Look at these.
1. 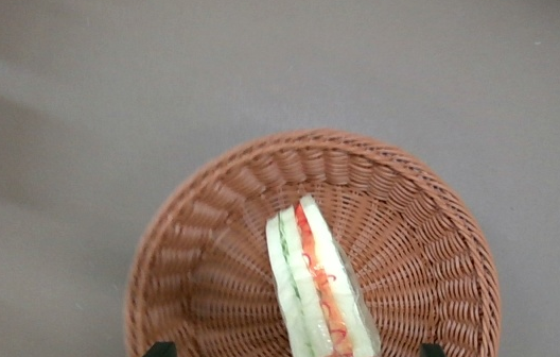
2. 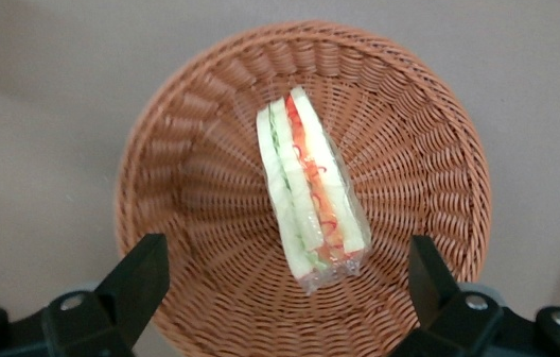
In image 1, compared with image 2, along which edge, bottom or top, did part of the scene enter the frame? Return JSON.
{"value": "top"}
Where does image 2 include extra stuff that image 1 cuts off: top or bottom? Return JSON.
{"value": "bottom"}
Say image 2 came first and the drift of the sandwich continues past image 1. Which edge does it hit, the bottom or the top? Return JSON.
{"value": "the bottom"}
